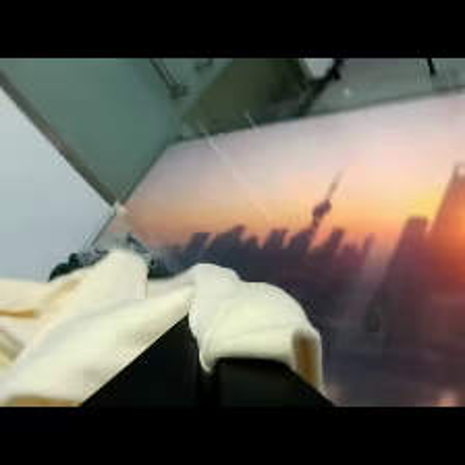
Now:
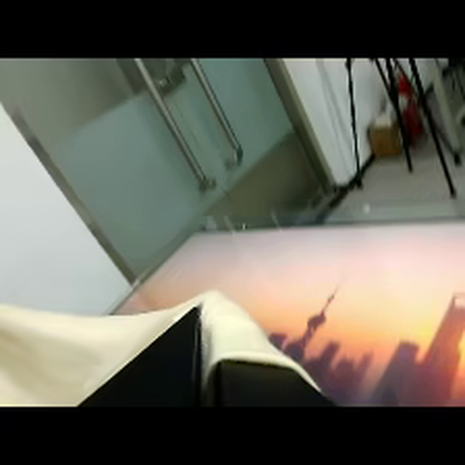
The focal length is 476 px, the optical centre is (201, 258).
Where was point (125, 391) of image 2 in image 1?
on the gripper
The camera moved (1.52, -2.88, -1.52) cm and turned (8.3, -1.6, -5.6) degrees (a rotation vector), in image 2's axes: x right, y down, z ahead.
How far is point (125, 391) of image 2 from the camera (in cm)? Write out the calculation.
In image 1: it moves with the camera, so can't triangulate
Estimated depth ≈ 12.7 cm
